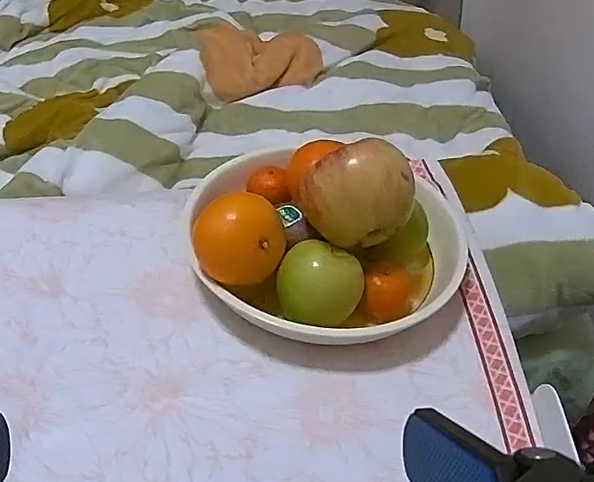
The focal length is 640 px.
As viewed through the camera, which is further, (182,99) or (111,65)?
(111,65)

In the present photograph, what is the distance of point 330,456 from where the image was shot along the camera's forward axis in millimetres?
359

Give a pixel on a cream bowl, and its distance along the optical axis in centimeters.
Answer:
(446, 284), 43.0 centimeters

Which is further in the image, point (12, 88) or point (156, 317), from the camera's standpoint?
point (12, 88)

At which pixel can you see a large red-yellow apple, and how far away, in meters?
(359,193), 0.390 meters

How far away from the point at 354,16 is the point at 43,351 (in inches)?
40.34

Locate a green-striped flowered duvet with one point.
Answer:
[63, 93]

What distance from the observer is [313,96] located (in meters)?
1.024

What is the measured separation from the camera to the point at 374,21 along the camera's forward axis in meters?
1.213

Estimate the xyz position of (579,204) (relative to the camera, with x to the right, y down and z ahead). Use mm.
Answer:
(327, -44, 701)

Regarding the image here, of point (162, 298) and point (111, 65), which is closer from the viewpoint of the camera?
point (162, 298)

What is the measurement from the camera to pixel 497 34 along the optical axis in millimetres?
1305

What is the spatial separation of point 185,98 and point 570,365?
2.110ft

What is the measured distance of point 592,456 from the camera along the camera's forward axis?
80.7cm

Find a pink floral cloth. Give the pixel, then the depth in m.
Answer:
(106, 354), 0.396 m

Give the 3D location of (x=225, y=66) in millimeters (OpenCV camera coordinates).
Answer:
(-110, -279, 1011)

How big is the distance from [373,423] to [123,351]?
0.162 meters

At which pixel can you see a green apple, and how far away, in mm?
[320,280], 393 mm

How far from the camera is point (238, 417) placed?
373 millimetres

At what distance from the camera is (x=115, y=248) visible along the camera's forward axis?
18.46 inches

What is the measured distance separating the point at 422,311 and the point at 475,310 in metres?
0.065

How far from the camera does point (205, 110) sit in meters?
0.970
